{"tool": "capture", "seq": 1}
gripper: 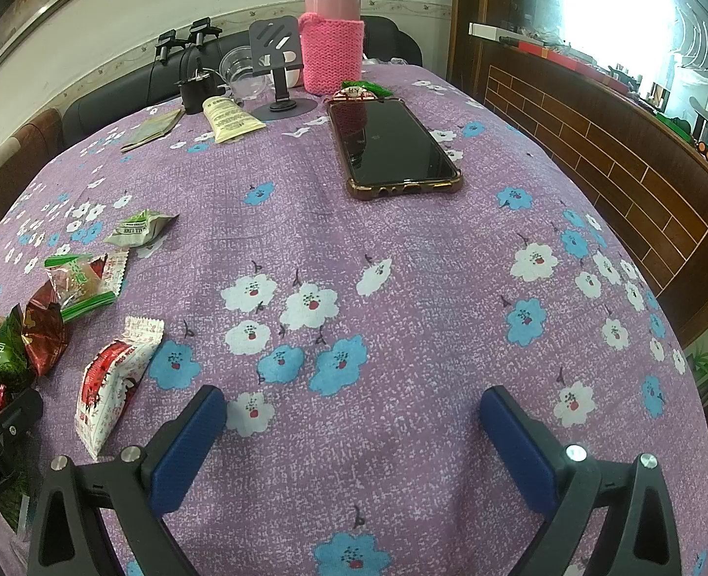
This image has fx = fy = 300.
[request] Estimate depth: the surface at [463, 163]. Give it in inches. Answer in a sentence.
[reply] The distance between the lens and the surface at [463, 163] is 7.9 in.
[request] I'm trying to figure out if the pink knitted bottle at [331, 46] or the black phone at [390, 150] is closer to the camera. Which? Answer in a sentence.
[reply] The pink knitted bottle at [331, 46] and the black phone at [390, 150] differ in depth, and the closer of them is the black phone.
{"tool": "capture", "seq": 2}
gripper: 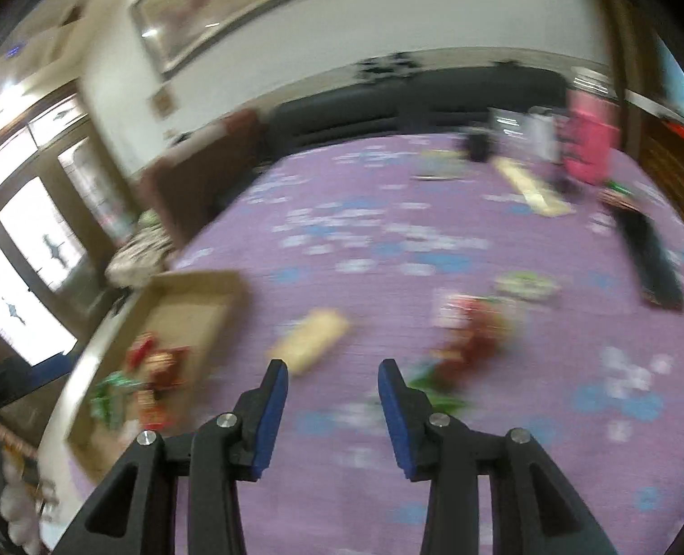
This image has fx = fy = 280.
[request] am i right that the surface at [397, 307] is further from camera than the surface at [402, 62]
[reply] nope
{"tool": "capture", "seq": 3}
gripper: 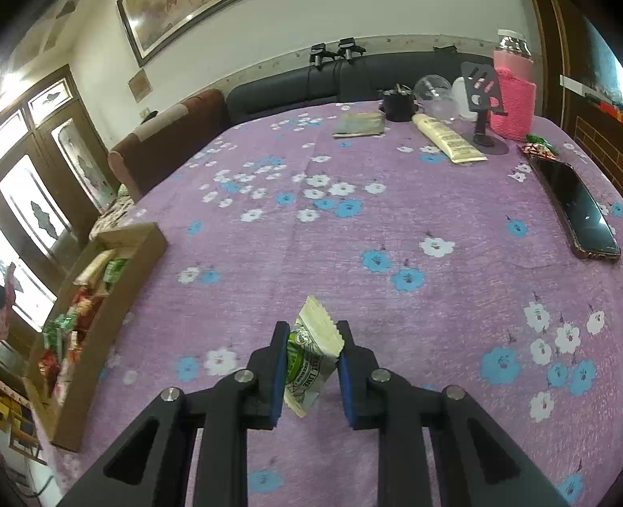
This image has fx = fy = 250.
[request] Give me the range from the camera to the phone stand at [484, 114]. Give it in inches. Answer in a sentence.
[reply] The distance from the camera to the phone stand at [484, 114] is 9.7 in.
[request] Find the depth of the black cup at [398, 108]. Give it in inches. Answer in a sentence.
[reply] By my estimate, the black cup at [398, 108] is 14.1 in from the camera.
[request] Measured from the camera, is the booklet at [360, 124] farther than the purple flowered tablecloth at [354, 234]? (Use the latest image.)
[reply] yep
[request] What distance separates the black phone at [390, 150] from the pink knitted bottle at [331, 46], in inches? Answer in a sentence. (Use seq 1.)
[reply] The distance separating the black phone at [390, 150] and the pink knitted bottle at [331, 46] is roughly 7.7 in.
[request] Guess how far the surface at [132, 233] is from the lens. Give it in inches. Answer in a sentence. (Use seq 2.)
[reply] From where the picture was taken, the surface at [132, 233] is about 92.4 in away.
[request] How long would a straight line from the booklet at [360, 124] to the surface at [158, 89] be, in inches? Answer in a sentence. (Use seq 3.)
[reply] Going straight from the booklet at [360, 124] to the surface at [158, 89] covers 90.9 in.
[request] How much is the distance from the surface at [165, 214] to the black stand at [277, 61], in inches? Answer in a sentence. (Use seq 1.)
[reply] From the surface at [165, 214] to the black stand at [277, 61] it is 8.9 in.
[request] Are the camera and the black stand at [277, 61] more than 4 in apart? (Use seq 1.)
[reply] yep
